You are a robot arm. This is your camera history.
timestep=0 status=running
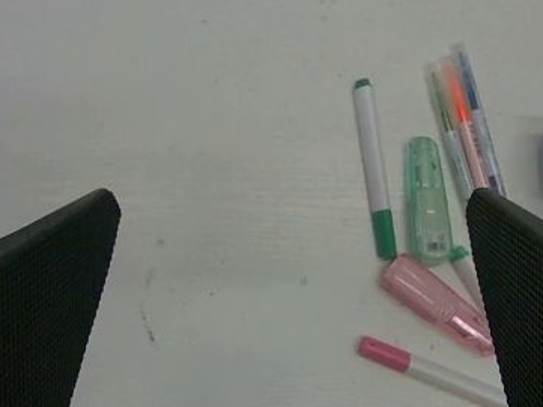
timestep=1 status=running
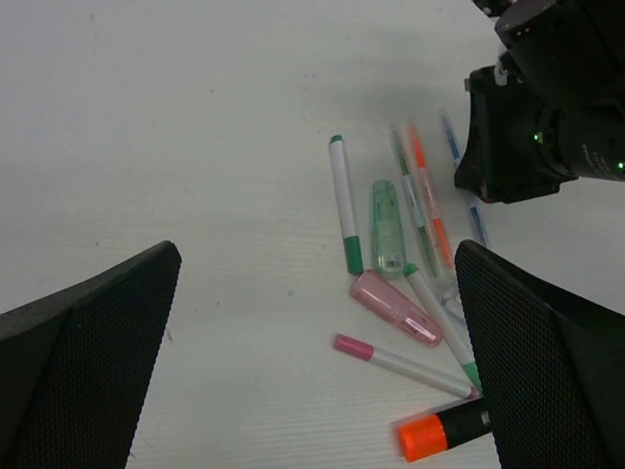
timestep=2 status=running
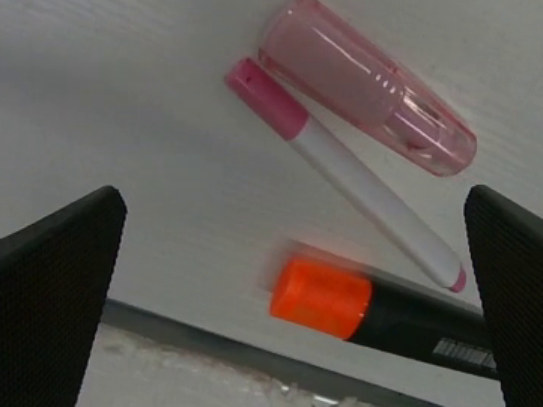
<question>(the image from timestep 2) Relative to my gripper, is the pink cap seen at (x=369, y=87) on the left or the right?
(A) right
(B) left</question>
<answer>A</answer>
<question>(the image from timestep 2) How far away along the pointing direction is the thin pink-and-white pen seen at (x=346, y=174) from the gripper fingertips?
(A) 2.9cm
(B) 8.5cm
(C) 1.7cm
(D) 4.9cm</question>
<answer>D</answer>
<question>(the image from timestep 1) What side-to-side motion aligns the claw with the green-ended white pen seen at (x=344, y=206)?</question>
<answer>1.6cm right</answer>
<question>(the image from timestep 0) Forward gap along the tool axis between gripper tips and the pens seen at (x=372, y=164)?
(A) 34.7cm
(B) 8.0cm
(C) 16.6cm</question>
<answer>C</answer>
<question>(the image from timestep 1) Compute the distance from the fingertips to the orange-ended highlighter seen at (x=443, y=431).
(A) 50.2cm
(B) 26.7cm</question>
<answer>B</answer>
